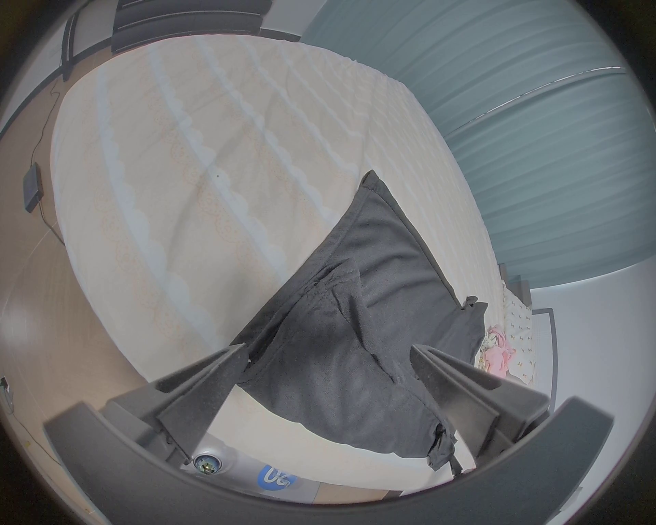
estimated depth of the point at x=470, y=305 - 38.5 centimeters
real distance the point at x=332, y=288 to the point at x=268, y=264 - 6.4 centimeters
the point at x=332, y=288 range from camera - 16.9 centimeters
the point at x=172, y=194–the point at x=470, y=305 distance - 59.9 centimeters
